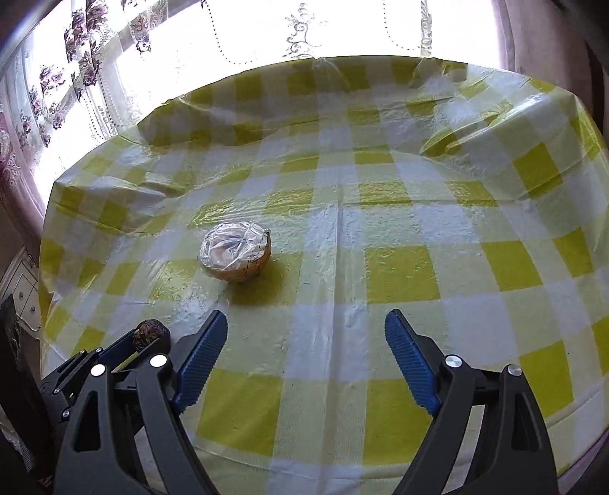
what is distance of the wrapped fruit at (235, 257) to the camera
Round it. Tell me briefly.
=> I'd say 18 cm.
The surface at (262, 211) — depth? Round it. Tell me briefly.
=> Roughly 28 cm from the viewpoint.
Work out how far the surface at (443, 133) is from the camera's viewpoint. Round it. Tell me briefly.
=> 28 cm, roughly.
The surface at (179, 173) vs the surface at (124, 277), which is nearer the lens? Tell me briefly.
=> Going with the surface at (124, 277).
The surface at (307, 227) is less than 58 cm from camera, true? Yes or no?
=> yes
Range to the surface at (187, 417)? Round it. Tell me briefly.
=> The surface at (187, 417) sits about 12 cm away.
